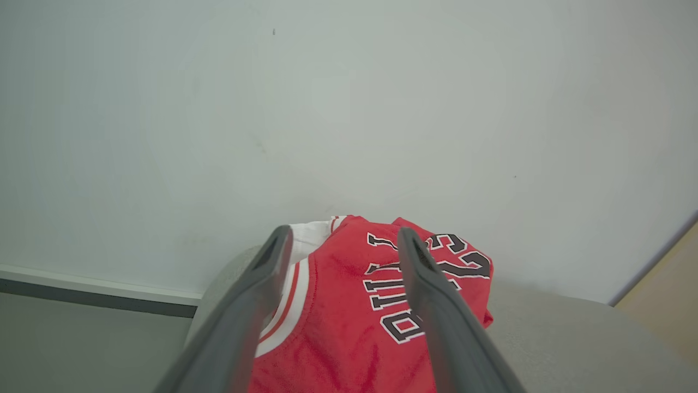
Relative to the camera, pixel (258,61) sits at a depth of three hundred eighty-seven millimetres.
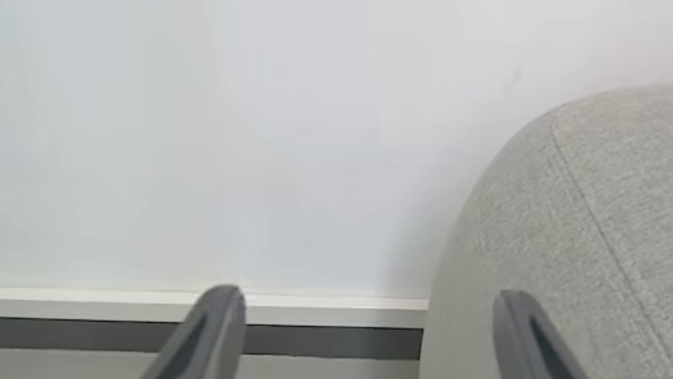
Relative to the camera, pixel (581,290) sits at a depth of two hundred twelve millimetres.
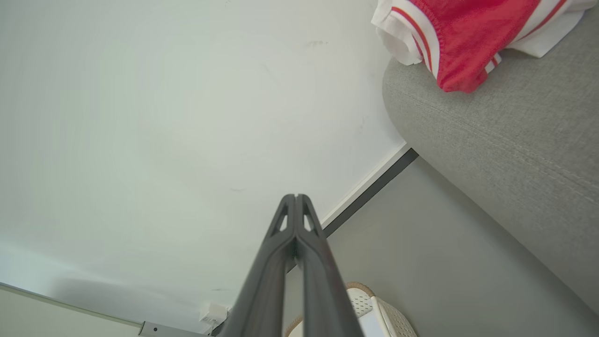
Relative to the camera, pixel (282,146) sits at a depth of six hundred sixteen millimetres.
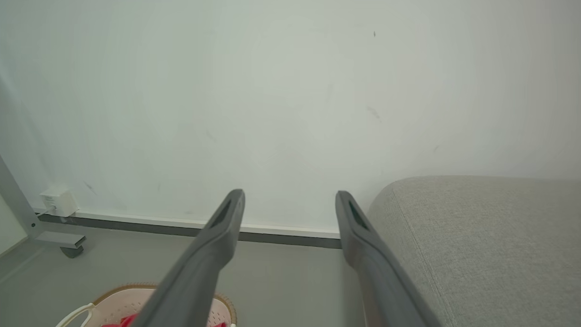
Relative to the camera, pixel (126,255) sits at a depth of seven hundred twenty-four millimetres.
